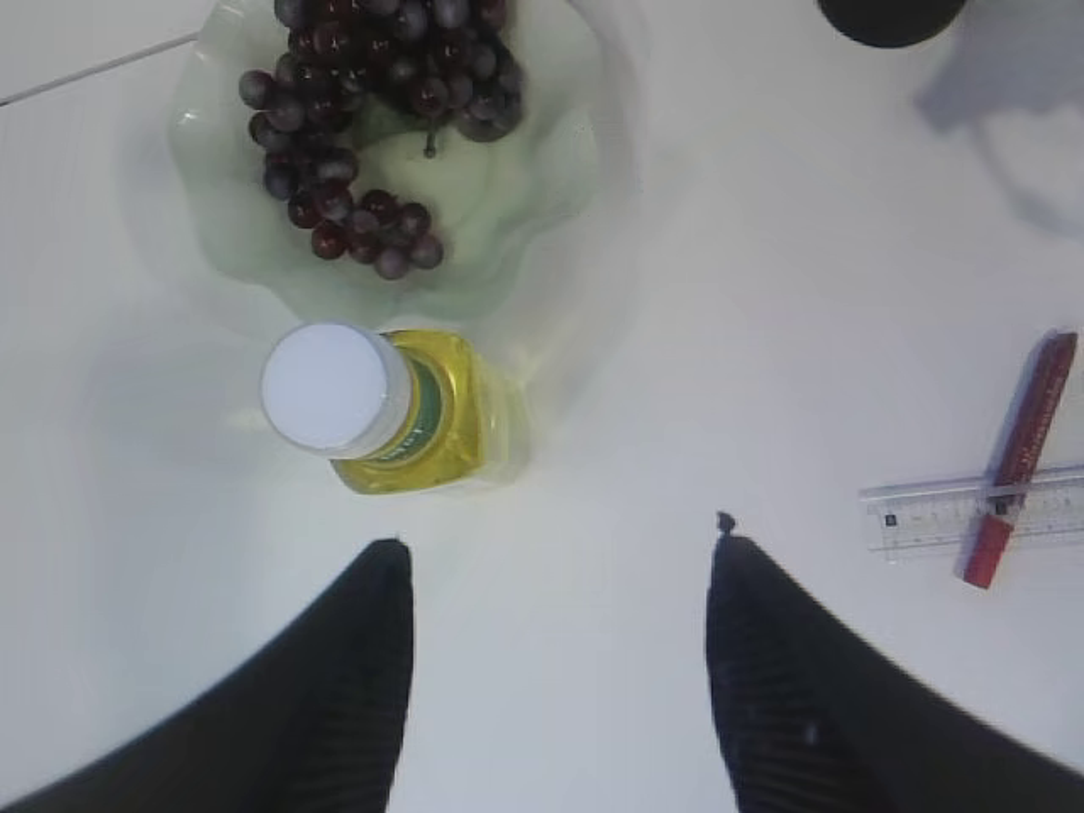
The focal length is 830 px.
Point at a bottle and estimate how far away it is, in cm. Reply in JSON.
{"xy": [403, 407], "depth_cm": 25.4}
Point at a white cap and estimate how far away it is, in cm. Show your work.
Location: (336, 385)
Endpoints: (261, 391), (410, 391)
Span in the image = 410 - 261 = 149 px
True span ~ 4.3 cm
Distance from the camera = focal length * true span / span in the image = 830 * 4.3 / 149 = 24.0 cm
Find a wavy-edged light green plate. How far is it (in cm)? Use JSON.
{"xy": [495, 195], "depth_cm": 46.0}
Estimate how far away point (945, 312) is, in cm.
42.5
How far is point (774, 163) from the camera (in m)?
0.447
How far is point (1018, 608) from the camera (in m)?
0.402
